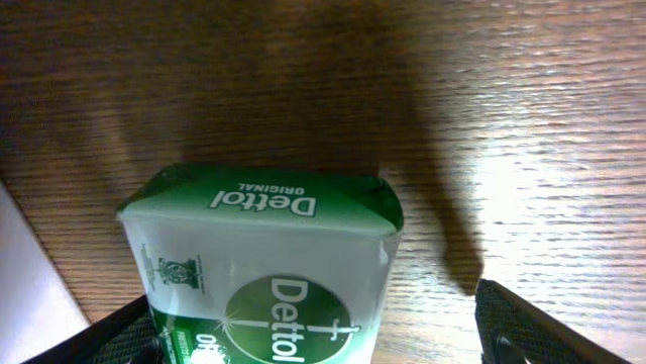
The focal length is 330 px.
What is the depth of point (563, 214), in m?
0.087
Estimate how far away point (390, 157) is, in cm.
8.2
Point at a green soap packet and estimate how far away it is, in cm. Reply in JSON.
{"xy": [263, 244], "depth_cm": 6.3}
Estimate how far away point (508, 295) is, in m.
0.082
